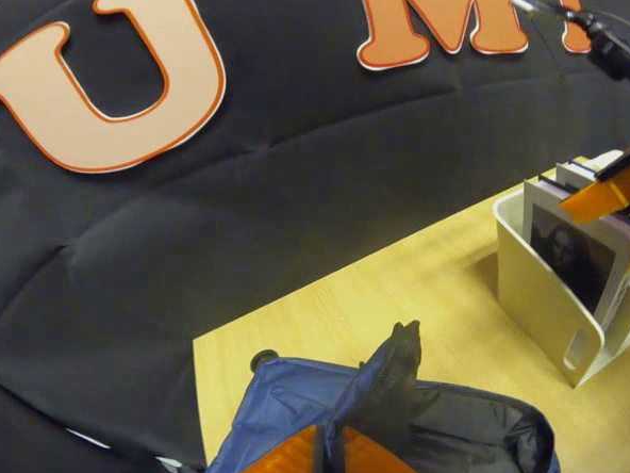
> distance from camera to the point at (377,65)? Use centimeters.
42.8
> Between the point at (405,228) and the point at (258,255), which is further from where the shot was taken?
point at (405,228)
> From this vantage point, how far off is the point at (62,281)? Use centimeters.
45.2
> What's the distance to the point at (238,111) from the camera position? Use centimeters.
42.2
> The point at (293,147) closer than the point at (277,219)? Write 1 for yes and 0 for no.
1
